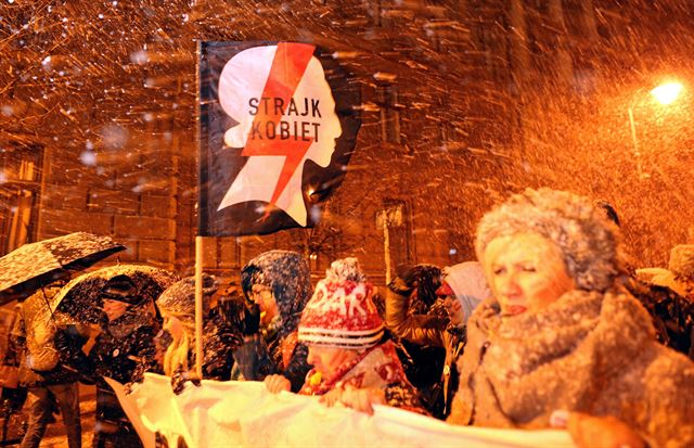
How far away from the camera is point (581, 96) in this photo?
61.5 feet

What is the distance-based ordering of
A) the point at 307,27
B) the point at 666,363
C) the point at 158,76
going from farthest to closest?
the point at 307,27
the point at 158,76
the point at 666,363

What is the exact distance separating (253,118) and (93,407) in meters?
7.34

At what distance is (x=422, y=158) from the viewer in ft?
61.2

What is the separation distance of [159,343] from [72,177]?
8830 millimetres

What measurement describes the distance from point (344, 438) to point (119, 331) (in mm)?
3139

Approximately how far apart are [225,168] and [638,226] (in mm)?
12297

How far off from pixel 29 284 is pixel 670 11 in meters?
18.2

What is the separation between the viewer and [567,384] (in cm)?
146

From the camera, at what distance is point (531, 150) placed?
63.0 ft

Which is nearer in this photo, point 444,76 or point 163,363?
point 163,363

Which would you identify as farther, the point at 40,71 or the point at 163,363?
the point at 40,71

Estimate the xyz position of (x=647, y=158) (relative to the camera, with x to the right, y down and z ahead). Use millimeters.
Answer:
(7455, -1612, 13531)

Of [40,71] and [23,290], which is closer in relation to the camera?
[23,290]

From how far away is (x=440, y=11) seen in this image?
2073 cm

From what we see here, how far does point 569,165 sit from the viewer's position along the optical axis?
16156 millimetres

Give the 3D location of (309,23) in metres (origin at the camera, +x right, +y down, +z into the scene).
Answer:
(-1.21, -6.51, 17.72)

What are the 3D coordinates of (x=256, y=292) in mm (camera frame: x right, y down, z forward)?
(-623, 470, 3760)

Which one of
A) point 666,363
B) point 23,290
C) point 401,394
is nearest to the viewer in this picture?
point 666,363

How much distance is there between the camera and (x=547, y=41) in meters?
21.6

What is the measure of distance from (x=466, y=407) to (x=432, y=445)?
0.62 feet

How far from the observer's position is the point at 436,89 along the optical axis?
1945 centimetres

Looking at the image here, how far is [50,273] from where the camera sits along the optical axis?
175 inches
